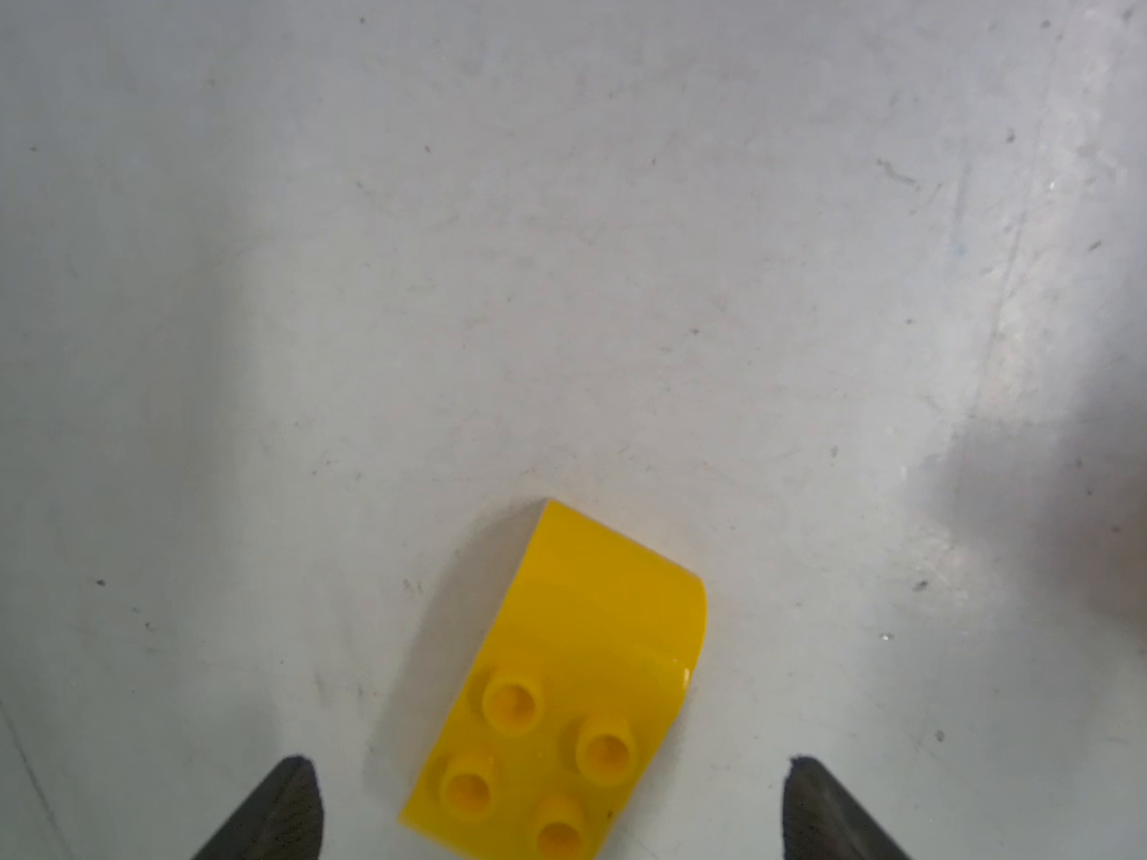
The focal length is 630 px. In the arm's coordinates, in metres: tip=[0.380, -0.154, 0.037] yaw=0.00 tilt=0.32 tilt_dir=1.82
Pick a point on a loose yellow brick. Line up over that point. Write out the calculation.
Loose yellow brick: at (560, 711)
Going straight down, the gripper lands at: (542, 780)
Offset right in the image ≈ 0.003 m
Offset up in the image ≈ 0.011 m
Image right, in the arm's axes = (cos(yaw), sin(yaw)) = (cos(0.00), sin(0.00)) = (1.000, 0.000)
Image up, in the arm's axes = (-sin(yaw), cos(yaw)) = (0.000, 1.000)
Move = offset right · image right + offset up · image up = 0.003 · (1.000, 0.000) + 0.011 · (0.000, 1.000) = (0.003, 0.011) m
New position = tip + move = (0.380, -0.154) + (0.003, 0.011) = (0.383, -0.143) m
Length of the move = √(0.003² + 0.011²) = 0.011 m
Lined up before moving (within 0.02 m)? 0.011 < 0.02, so yes
